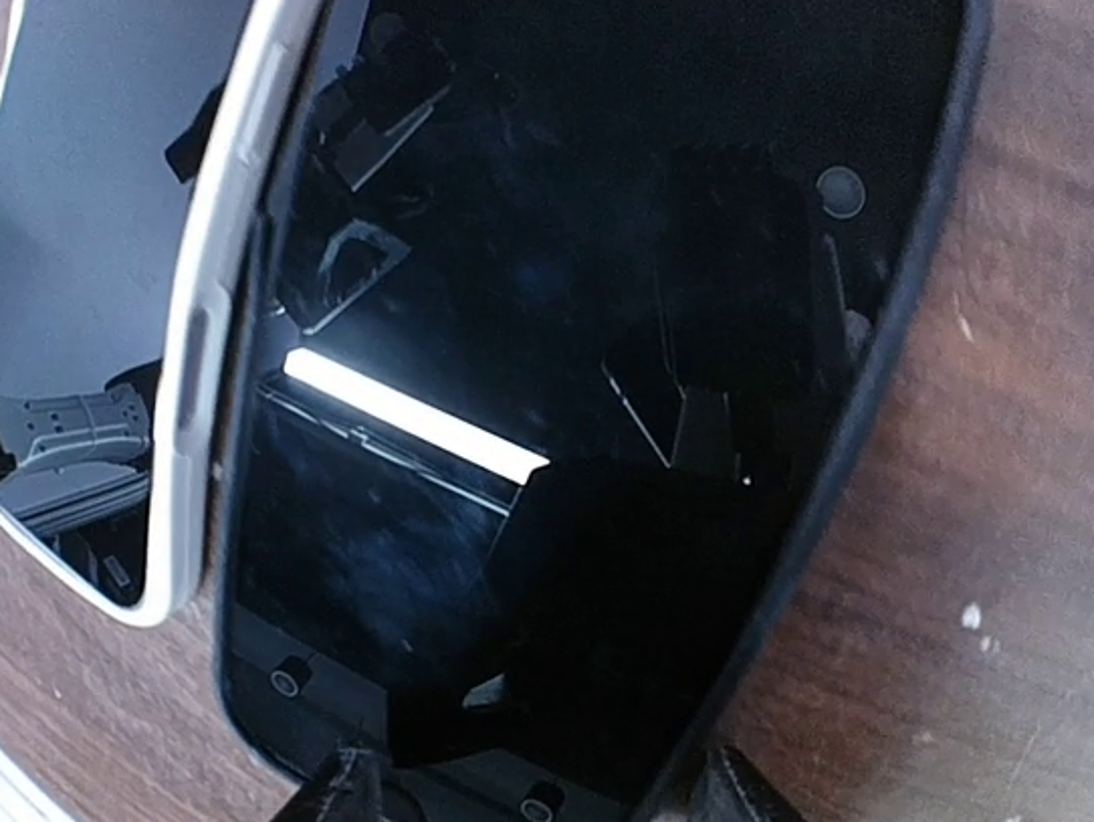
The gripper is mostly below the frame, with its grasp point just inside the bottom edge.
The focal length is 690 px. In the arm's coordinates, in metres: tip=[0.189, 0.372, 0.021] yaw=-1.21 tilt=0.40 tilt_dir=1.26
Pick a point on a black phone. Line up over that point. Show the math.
Black phone: at (598, 223)
Going straight down, the gripper lands at: (531, 788)
Error right in the image ~ 0.010 m
Error up in the image ~ 0.078 m
Image right, in the arm's axes = (cos(yaw), sin(yaw)) = (cos(-1.21), sin(-1.21)) = (0.353, -0.936)
Image up, in the arm's axes = (-sin(yaw), cos(yaw)) = (0.936, 0.353)
Move = error right * image right + error up * image up = 0.010 * (0.353, -0.936) + 0.078 * (0.936, 0.353) = (0.077, 0.018) m
Target = tip + move = (0.189, 0.372) + (0.077, 0.018) = (0.266, 0.390) m
Length of the move = sqrt(0.077**2 + 0.018**2) = 0.079 m
Lined up before the move (within 0.02 m)? 0.079 >= 0.02, so no
